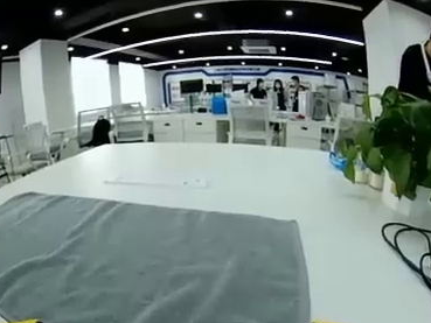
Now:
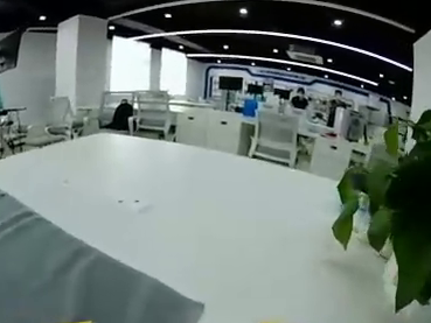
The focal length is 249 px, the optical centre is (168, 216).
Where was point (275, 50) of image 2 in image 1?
[229, 48]
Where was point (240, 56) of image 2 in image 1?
[195, 59]
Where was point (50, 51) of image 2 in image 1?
[15, 80]
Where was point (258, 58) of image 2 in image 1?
[213, 58]
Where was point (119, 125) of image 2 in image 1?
[100, 141]
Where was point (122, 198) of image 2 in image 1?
[184, 181]
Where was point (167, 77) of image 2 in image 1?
[127, 90]
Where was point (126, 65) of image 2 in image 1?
[88, 84]
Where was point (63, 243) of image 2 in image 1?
[170, 212]
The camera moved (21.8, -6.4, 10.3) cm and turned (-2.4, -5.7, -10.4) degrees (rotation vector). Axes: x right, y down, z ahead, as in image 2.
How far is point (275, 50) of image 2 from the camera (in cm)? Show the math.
In image 1: (229, 48)
Lens distortion: too large to triangulate
Depth by eye ≈ 498.5 cm
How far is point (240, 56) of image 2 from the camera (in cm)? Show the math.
In image 1: (195, 59)
Lens distortion: too large to triangulate
Depth by eye ≈ 544.9 cm
